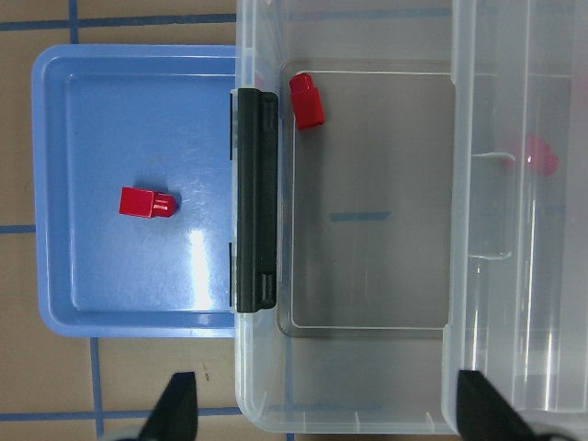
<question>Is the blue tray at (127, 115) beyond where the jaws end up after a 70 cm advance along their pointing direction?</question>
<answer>No</answer>
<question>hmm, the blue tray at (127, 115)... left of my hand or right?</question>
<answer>Left</answer>
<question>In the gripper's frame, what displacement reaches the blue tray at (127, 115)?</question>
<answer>Left: 21.4 cm, up: 14.8 cm and forward: 36.2 cm</answer>
